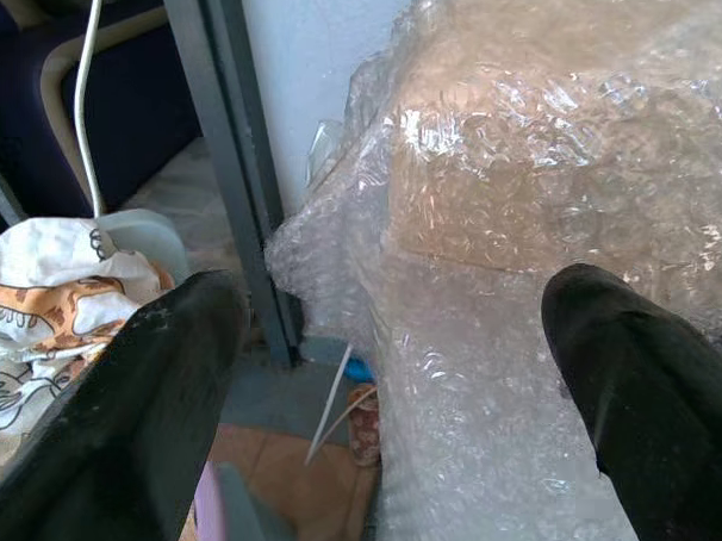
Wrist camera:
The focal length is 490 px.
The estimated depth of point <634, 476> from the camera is 7 cm.
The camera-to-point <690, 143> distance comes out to 10 cm.
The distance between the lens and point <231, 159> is 75 cm.
